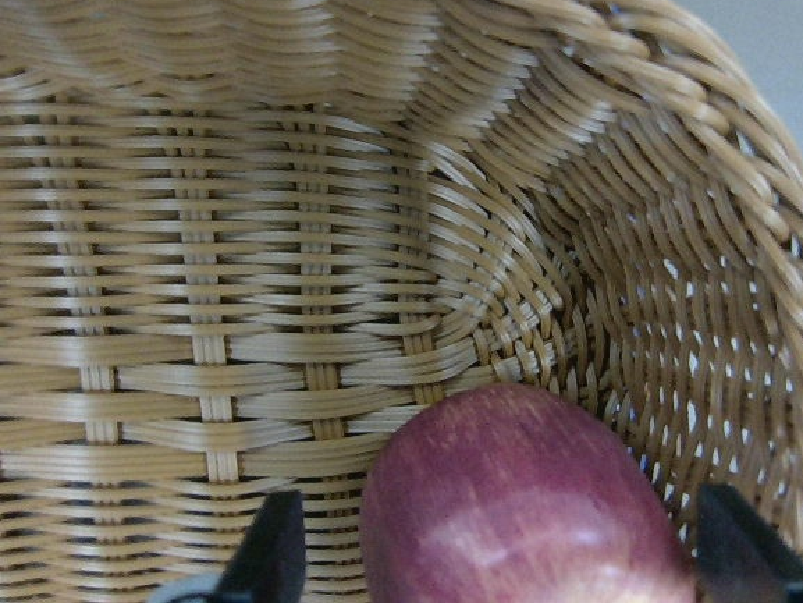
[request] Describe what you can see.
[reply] I see the inside of a tan woven basket with a shiny dark red apple in it, and my dark gripper fingers on either side of the apple.
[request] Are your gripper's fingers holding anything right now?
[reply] My fingers are open on either side of a red apple, but I can't tell for sure whether they're touching it.
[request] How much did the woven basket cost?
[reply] I can't tell the basket's price from this photo.
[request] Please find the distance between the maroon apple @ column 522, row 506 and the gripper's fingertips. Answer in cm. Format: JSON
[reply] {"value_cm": 2.5}
